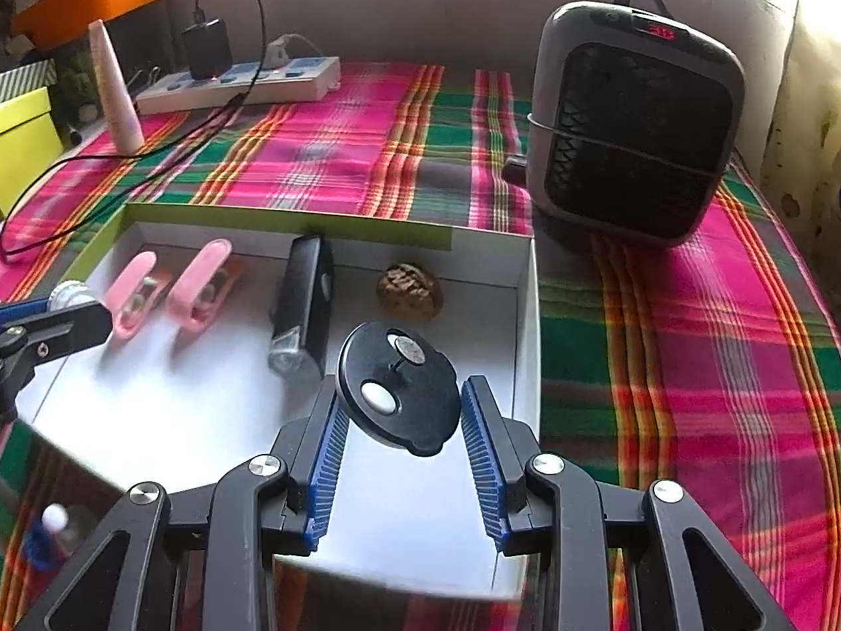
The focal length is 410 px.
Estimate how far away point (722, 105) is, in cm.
14.0
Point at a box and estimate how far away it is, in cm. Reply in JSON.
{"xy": [166, 407], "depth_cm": 16.0}
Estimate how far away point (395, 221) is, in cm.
18.6
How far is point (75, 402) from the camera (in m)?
0.16
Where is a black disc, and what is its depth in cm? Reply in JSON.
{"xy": [420, 380], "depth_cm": 11.6}
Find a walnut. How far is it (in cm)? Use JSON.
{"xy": [409, 293], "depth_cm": 17.4}
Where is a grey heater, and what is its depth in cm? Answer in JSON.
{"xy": [637, 99], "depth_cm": 16.0}
